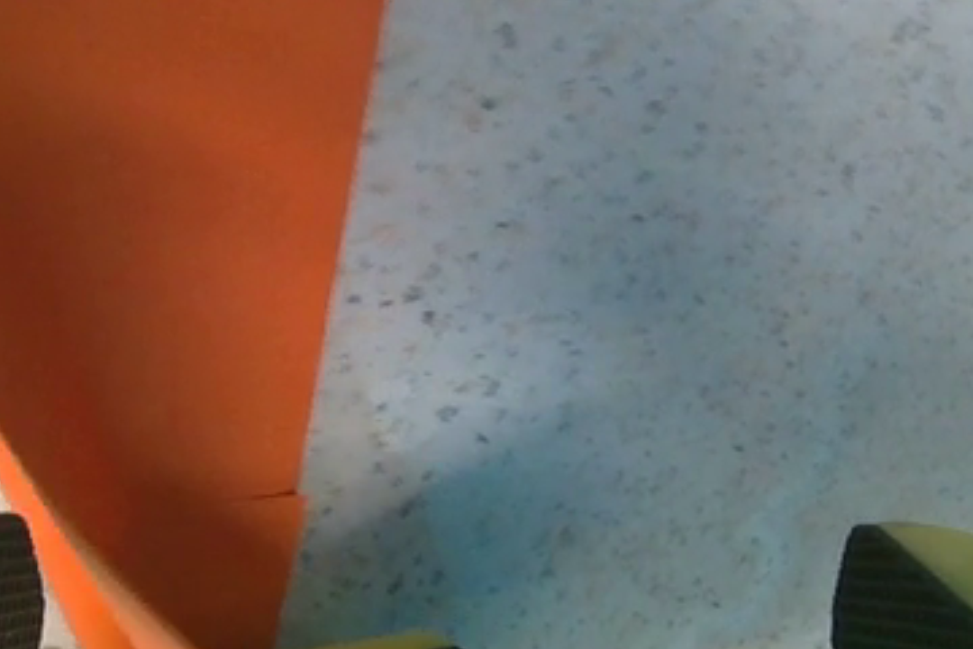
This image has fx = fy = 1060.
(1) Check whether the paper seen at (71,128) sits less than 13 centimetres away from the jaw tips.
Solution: yes
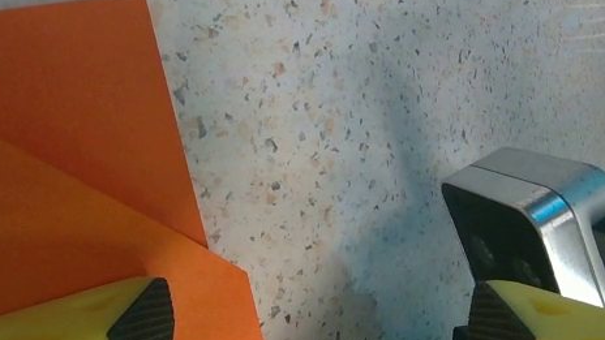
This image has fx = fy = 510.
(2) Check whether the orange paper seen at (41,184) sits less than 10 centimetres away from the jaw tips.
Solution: yes
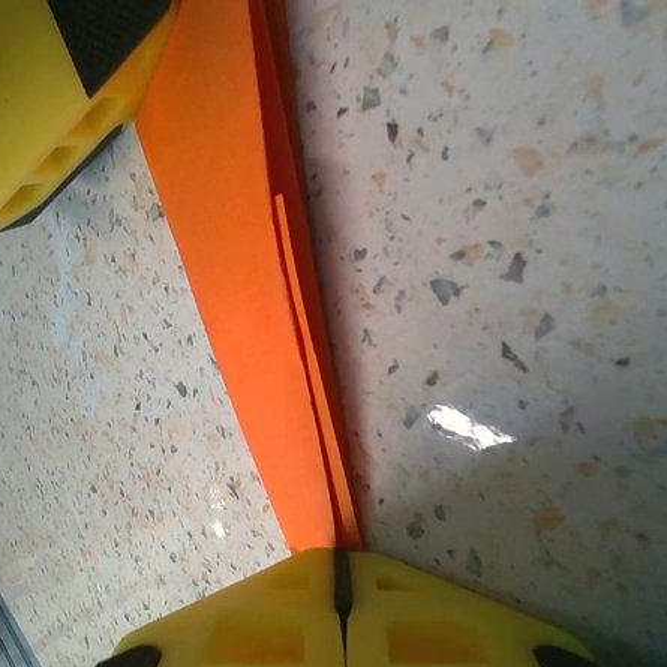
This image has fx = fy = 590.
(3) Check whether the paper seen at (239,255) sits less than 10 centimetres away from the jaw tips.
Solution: yes
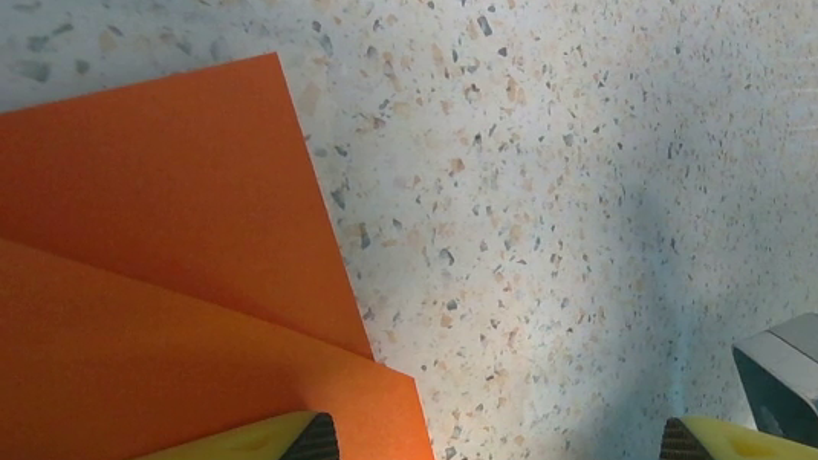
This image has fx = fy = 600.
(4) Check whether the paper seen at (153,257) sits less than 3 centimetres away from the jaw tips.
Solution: no
